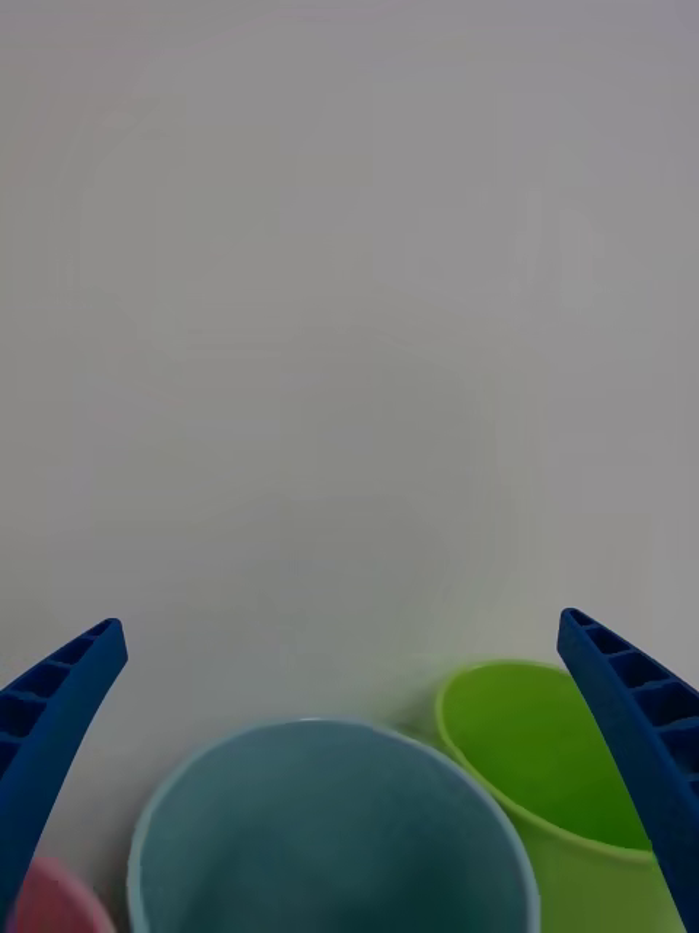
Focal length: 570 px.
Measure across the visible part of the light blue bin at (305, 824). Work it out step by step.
True size ≈ 16.5 cm
Opposite edges: (137, 826), (510, 826)
Size in pixels = 510 − 137 = 373 px
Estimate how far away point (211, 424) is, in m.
0.258
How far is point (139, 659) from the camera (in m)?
0.268
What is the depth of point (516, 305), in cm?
34.2
